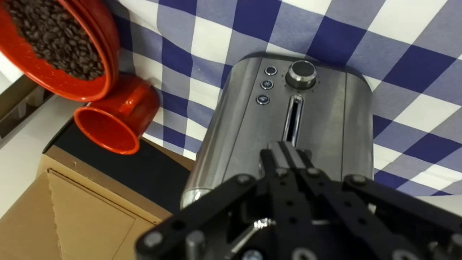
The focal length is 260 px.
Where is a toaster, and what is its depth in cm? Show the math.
Location: (296, 100)
Endpoints: (205, 134), (371, 107)
Span in pixels = √((371 − 205)² + (134 − 107)²) = 168 px
True span ≈ 15.9 cm
Distance from the camera = focal length × true span / span in pixels = 260 × 15.9 / 168 = 24.6 cm
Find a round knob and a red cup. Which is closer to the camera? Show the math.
Round knob: pixel (300, 76), depth ≈ 23.9 cm
Red cup: pixel (129, 103), depth ≈ 33.9 cm
Depths: 23.9 < 33.9
Closer to the camera: round knob
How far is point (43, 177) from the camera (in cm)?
72.7
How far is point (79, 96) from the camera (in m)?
0.338
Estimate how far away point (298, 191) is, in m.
0.107
